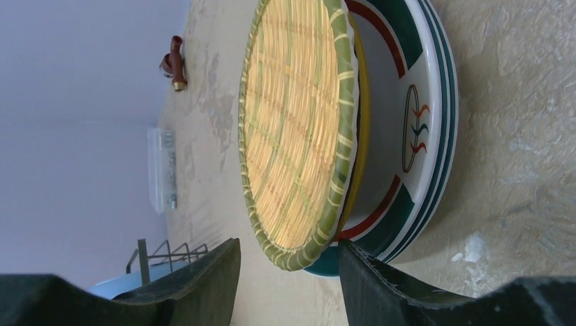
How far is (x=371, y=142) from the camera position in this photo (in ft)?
0.549

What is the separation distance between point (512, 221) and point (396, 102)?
7.5 cm

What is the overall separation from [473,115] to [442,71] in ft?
0.118

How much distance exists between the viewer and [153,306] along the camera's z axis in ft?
0.164

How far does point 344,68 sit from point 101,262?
915 millimetres

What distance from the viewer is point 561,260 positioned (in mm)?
116

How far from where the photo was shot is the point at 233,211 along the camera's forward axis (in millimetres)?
417

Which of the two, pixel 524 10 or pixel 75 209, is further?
pixel 75 209

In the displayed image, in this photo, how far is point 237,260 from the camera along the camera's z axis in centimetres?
12.4

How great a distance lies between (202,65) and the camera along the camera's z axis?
0.504 m

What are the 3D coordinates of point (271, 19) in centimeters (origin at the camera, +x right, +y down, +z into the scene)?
(-1.1, -9.6, 20.3)

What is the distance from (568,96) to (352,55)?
0.084 metres

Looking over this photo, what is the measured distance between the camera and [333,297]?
0.238m

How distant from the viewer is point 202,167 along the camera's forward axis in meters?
0.540

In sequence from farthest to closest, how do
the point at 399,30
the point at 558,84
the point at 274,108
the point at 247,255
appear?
the point at 247,255 → the point at 274,108 → the point at 399,30 → the point at 558,84

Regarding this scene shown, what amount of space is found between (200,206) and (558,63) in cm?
53.6

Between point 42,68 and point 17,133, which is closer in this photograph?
point 42,68

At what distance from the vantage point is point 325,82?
14.6 centimetres

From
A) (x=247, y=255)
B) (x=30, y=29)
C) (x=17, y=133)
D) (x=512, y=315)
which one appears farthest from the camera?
(x=17, y=133)

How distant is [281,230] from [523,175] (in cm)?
13.0

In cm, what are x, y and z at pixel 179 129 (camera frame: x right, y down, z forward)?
(-24.2, -7.5, 68.0)

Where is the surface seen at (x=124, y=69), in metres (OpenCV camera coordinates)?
(-0.386, -0.221, 0.717)

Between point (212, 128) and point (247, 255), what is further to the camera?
point (212, 128)
